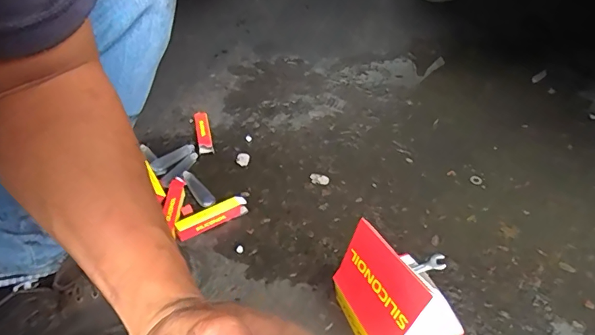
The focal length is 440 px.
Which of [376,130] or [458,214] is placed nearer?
[458,214]

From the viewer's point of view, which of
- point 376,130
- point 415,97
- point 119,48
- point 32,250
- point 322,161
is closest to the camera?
point 119,48

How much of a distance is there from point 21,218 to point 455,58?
3.975 ft

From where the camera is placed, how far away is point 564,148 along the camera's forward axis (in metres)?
0.88

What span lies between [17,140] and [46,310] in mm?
245

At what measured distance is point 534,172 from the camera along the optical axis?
0.82 meters

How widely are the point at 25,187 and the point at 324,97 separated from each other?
31.26 inches

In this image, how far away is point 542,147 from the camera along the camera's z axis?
0.88m

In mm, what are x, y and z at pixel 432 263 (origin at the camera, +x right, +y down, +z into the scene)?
(180, 128, 583)

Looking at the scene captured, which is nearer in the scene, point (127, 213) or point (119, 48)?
point (127, 213)

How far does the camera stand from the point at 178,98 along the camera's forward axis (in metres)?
1.00

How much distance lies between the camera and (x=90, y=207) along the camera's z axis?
267 mm

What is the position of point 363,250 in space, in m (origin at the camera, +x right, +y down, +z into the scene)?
(0.079, 0.100, 0.524)

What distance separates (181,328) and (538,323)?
0.55m

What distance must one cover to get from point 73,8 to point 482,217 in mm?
663

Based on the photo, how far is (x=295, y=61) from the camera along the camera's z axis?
1158 mm

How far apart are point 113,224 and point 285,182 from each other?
1.731 feet

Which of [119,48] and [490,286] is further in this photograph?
[490,286]

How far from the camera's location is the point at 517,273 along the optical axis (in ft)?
2.08

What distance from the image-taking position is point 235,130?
913 millimetres

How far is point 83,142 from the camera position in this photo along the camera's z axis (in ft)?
0.90

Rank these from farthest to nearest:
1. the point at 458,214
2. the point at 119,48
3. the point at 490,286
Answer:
1. the point at 458,214
2. the point at 490,286
3. the point at 119,48

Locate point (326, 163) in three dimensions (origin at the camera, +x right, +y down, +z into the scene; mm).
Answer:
(55, -7, 831)
